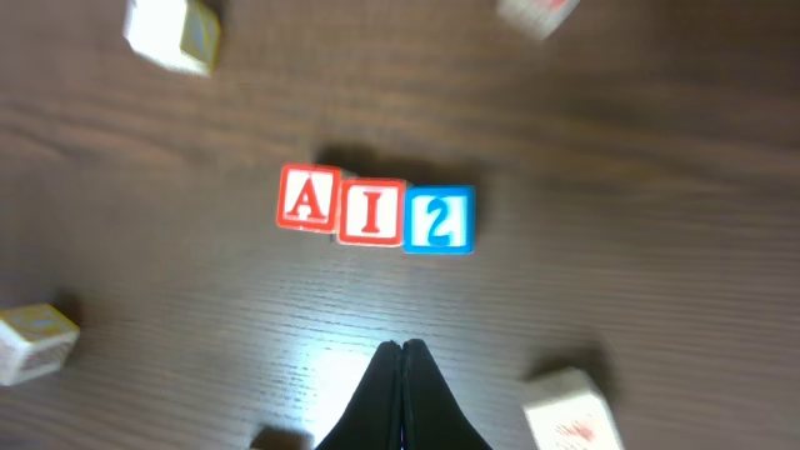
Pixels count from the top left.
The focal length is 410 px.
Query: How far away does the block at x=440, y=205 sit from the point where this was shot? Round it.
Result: 18 centimetres.
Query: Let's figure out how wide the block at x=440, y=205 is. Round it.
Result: 3 centimetres.
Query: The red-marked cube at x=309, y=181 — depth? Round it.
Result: 19 centimetres.
